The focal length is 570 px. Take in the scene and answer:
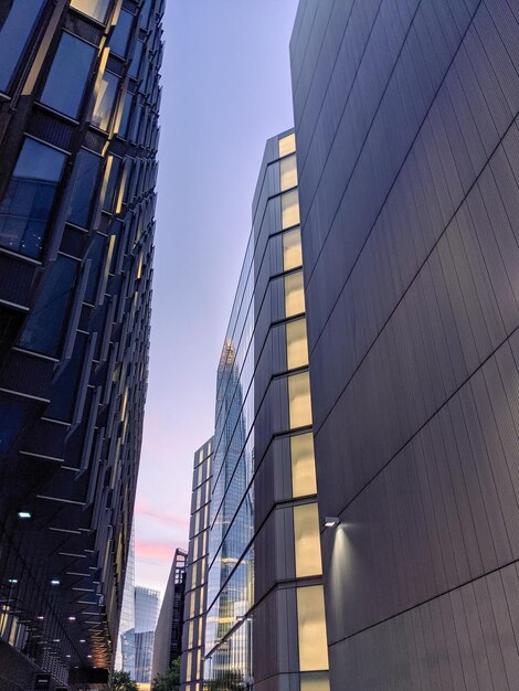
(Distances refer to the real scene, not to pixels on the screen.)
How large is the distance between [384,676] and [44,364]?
34.4 feet

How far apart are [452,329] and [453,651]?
588cm

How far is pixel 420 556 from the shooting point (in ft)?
38.1

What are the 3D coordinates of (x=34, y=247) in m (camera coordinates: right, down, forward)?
(-4.85, -2.11, 12.23)

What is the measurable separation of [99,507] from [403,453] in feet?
41.2

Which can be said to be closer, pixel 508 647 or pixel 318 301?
pixel 508 647

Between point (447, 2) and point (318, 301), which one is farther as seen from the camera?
point (318, 301)

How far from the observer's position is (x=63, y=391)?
14.4 metres

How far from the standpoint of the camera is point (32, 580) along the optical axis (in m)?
25.5

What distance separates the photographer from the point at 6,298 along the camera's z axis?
11602 millimetres

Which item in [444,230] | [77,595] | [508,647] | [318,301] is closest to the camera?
[508,647]

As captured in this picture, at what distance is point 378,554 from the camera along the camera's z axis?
1383cm

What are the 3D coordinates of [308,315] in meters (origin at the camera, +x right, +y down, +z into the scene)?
(2.06, -1.27, 23.73)

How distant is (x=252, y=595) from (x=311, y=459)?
326 inches

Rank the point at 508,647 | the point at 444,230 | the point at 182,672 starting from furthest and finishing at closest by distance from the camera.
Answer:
the point at 182,672 > the point at 444,230 > the point at 508,647

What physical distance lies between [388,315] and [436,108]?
16.4 ft

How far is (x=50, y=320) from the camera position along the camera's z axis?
13172 millimetres

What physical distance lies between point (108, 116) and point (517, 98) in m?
11.5

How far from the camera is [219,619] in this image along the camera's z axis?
39.3m

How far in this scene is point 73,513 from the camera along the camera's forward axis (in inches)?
698

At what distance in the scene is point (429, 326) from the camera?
1224 centimetres

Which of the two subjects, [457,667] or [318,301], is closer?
[457,667]

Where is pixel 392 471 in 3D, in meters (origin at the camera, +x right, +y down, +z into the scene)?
(3.16, 3.01, 13.48)
